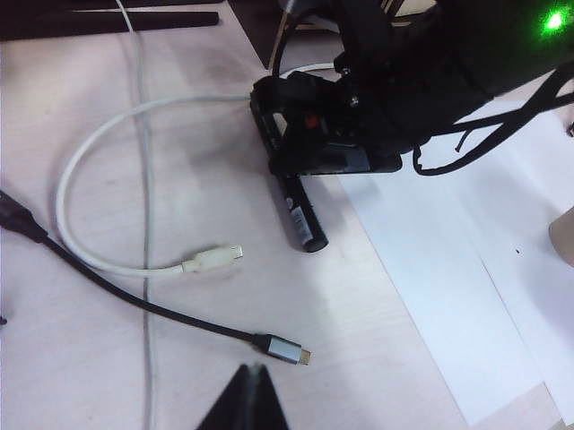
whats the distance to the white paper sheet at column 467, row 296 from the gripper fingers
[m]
0.258 m
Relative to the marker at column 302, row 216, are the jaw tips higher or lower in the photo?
Lower
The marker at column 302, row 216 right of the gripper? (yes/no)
Yes
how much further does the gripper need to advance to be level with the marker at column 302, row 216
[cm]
18.5 cm
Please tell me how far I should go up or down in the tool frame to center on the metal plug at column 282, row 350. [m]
0.110 m down
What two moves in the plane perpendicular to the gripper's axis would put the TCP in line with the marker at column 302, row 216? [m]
0.013 m to the right, then 0.059 m down
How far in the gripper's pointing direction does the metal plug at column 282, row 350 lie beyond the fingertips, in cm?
11.0 cm
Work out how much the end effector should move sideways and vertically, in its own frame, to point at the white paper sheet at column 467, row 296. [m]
0.139 m to the right, then 0.125 m down
